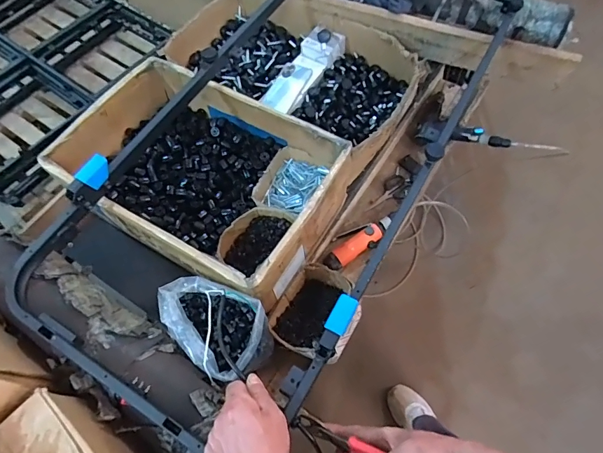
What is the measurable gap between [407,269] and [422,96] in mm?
660

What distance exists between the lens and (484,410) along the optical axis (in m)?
1.355

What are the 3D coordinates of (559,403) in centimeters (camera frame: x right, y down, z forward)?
(86.0, 59.0, 134.2)

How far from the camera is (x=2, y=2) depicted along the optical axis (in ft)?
6.769

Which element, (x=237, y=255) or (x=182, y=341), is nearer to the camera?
(x=182, y=341)

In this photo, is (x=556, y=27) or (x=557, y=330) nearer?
(x=556, y=27)

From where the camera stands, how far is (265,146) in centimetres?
90.3

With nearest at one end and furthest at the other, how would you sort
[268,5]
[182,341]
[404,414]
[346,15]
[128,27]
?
[182,341]
[268,5]
[346,15]
[404,414]
[128,27]

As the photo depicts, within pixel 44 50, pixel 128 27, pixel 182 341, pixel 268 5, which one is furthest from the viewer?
pixel 128 27

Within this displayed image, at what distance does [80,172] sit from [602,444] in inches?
64.98

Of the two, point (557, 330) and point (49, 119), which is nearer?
point (557, 330)

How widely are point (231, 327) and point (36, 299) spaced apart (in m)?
0.310

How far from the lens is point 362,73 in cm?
104.0

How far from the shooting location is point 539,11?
93.0 centimetres

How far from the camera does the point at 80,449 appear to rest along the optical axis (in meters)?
0.497

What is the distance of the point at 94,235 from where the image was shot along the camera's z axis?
0.918m

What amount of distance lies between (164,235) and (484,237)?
56.47 inches

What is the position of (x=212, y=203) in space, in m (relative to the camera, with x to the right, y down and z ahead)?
(-0.196, -0.052, 0.886)

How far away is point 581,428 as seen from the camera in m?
1.304

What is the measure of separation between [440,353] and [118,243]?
3.747 ft

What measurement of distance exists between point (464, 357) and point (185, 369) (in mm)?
1134

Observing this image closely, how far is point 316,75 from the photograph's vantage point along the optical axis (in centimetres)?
101.9

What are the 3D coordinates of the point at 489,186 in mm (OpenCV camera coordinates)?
(820, -173, 1758)
